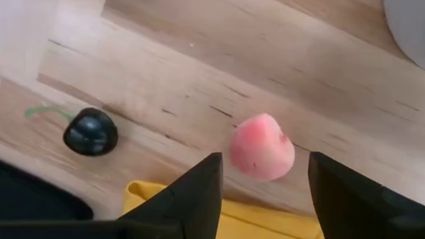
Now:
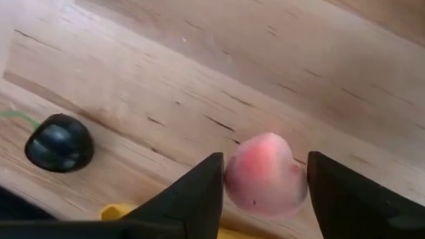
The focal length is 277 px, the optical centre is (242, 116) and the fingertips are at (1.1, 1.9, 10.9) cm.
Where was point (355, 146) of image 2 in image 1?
[331, 126]
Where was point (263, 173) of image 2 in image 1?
[260, 145]
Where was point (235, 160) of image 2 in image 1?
[237, 137]
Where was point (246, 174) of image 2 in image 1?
[247, 146]
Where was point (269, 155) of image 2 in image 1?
[264, 129]
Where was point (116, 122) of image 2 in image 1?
[135, 113]
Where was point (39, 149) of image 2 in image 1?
[75, 136]
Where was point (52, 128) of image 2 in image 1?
[85, 118]
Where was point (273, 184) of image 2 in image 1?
[269, 152]
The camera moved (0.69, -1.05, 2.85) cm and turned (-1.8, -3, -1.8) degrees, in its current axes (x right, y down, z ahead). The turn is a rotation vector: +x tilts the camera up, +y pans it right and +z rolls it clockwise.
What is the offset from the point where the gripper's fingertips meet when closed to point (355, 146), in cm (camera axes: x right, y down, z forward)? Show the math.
Match in image 1: (331, 126)
Lens distortion: small
With the camera's turn undone = (331, 126) rotated by (1.8, 3, 1.8) degrees = (347, 120)
Parallax in y = 120 - 146 = -26 px
Pixels from centre = 120 - 116 = 4 px
Depth = (focal length · move down - pixels from centre · move ahead) / parallax = (277 · (-1.05) - 4 · 2.85) / (-26) = (-290.85 - 11.4) / (-26) = -302.25 / (-26) = 11.6 cm
Right of the camera = (x - centre x) · depth / focal length = (355 - 242) · 11.6 / 277 = 4.7 cm
Down from the camera = (y - centre y) · depth / focal length = (146 - 116) · 11.6 / 277 = 1.3 cm
Offset = (right, down, depth) - fingertips = (4.7, 1.3, 11.6) - (1.1, 1.9, 10.9) = (3.6, -0.6, 0.7) cm
Is that point where the fingertips would close? maybe
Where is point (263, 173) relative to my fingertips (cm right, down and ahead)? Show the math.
Match in image 1: (260, 145)
Lens distortion: small
With the camera's turn undone = (260, 145) rotated by (1.8, 3, 1.8) degrees = (274, 137)
Parallax in y = 137 - 173 = -36 px
Pixels from centre = 137 - 116 = 21 px
Depth = (focal length · move down - pixels from centre · move ahead) / parallax = (277 · (-1.05) - 21 · 2.85) / (-36) = (-290.85 - 59.85) / (-36) = -350.7 / (-36) = 9.7 cm
Right of the camera = (x - centre x) · depth / focal length = (263 - 242) · 9.7 / 277 = 0.7 cm
Down from the camera = (y - centre y) · depth / focal length = (173 - 116) · 9.7 / 277 = 2.0 cm
Offset = (right, down, depth) - fingertips = (0.7, 2.0, 9.7) - (1.1, 1.9, 10.9) = (-0.4, 0.1, -1.2) cm
Is that point where the fingertips would close? yes
